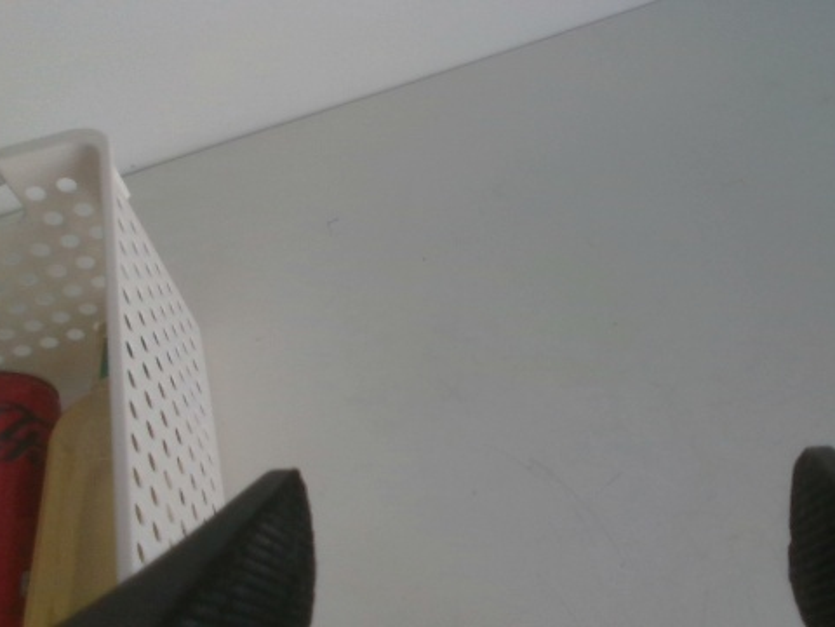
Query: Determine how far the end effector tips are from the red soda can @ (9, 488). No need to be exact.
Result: roughly 35 cm
